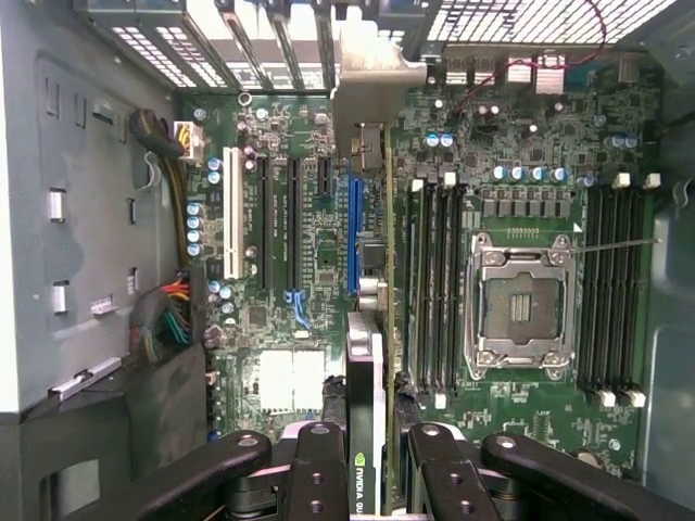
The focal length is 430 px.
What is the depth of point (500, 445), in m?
0.097
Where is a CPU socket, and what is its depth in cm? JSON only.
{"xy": [519, 304], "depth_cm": 29.5}
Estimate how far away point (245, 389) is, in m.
0.301
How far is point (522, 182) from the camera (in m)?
0.291
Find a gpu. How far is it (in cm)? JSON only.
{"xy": [365, 478], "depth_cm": 13.2}
